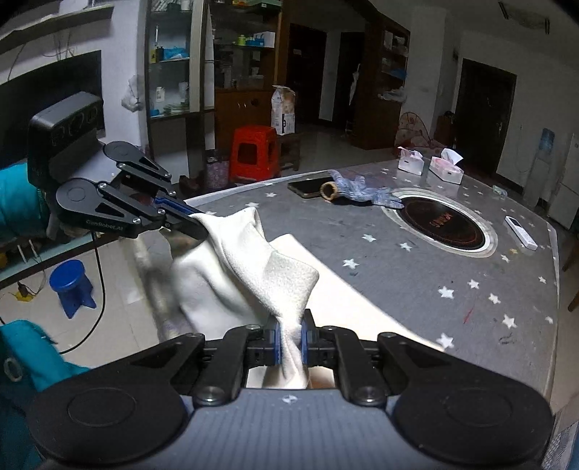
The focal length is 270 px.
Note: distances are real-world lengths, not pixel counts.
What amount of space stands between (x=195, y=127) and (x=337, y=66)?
3.582m

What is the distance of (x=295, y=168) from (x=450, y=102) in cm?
339.3

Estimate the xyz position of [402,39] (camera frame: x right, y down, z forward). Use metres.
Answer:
(1.755, -3.268, 2.934)

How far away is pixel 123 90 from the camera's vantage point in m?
1.402

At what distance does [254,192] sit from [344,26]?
4927 mm

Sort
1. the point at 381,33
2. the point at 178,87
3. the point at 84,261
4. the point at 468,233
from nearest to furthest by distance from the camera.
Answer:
the point at 468,233 → the point at 84,261 → the point at 178,87 → the point at 381,33

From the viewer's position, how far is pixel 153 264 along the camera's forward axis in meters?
0.363

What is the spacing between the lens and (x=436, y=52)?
9.216ft

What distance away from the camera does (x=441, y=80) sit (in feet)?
10.151

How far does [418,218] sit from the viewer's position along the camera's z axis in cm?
55.9

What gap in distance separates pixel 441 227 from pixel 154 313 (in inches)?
22.63

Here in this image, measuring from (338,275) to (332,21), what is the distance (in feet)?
16.996

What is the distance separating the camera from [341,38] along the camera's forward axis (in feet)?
11.913

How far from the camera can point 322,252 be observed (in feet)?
1.371

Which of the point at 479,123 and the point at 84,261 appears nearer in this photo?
the point at 84,261

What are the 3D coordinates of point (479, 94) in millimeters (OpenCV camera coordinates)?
(3274, -2678, 3168)

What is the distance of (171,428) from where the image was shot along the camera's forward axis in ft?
0.137

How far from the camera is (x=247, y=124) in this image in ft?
7.084

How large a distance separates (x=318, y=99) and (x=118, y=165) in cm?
512.6

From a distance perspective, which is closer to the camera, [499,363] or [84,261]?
[499,363]

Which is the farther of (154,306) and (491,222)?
(491,222)

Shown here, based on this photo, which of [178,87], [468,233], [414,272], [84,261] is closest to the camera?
[414,272]

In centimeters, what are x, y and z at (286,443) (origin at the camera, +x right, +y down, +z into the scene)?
(-0.1, 3.6, 4.1)
